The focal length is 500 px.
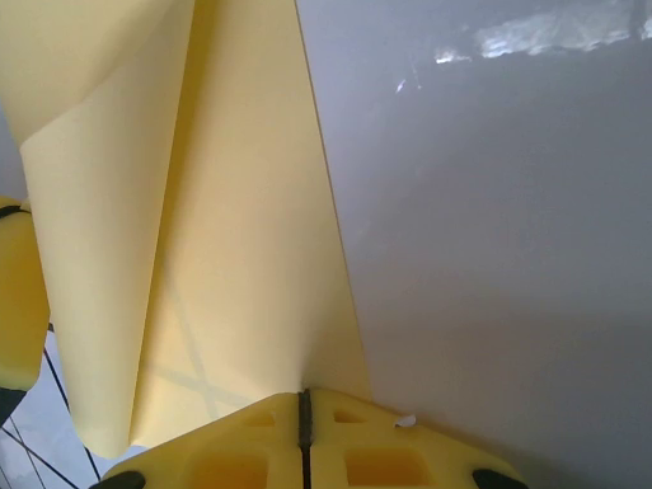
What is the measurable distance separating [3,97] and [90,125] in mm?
71

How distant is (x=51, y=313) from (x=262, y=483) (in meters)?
0.064

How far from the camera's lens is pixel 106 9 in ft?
0.271

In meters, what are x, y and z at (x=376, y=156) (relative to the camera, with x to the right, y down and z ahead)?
(0.006, -0.011, 0.065)

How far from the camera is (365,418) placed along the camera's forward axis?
0.078 meters

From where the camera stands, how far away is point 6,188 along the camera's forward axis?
14.3 centimetres

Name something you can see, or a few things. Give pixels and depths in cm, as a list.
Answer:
- white tabletop (500, 178): 5.7 cm

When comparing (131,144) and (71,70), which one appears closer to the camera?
(131,144)

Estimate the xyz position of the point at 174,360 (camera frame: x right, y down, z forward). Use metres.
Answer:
(-0.037, 0.028, 0.120)

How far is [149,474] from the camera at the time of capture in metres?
0.062

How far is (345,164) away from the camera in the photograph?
0.225 feet

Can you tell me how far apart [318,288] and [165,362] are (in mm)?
61

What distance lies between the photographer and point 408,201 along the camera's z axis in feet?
0.214

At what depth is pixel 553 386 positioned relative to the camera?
6.4 cm

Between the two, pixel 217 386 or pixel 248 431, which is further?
pixel 217 386

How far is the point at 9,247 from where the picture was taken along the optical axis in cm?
10.5

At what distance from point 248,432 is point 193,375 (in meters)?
0.048

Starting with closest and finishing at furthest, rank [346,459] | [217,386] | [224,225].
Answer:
[346,459] < [224,225] < [217,386]
